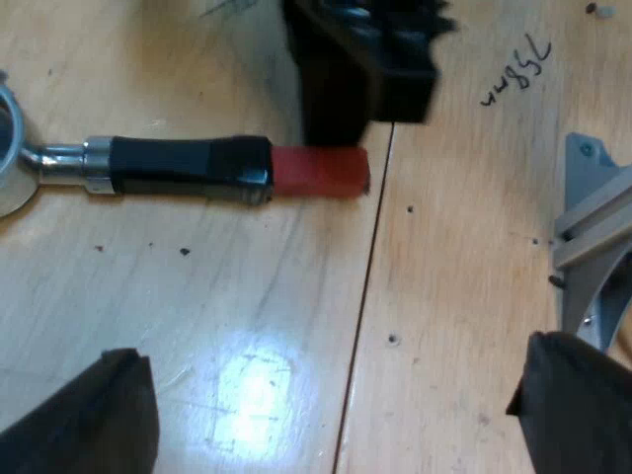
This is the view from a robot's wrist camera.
A straight line from the spot at column 566, row 343 to the wooden desk at column 198, row 296 would be 19.2 cm long.
Along the camera's viewing axis, the spot at column 89, row 294 is 26.2 cm out.
The z-distance from the camera to the wooden desk at column 198, row 296 is 27.1 cm.
